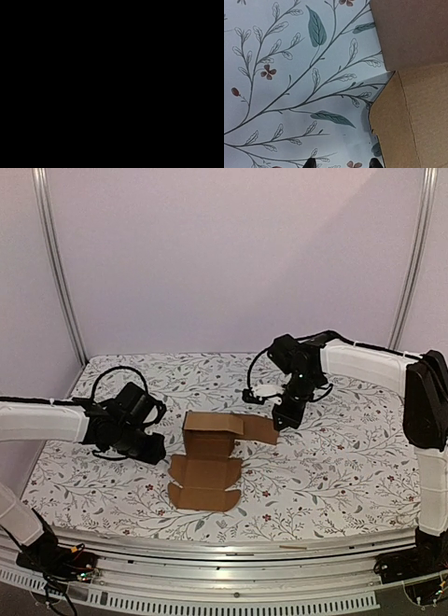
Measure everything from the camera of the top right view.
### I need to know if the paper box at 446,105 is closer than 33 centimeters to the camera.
yes

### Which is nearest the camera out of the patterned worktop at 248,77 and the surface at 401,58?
the surface at 401,58

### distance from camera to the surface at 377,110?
Somewhere near 14.8 centimeters.

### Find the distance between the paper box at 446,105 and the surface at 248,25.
My estimate is 18.3 centimeters.

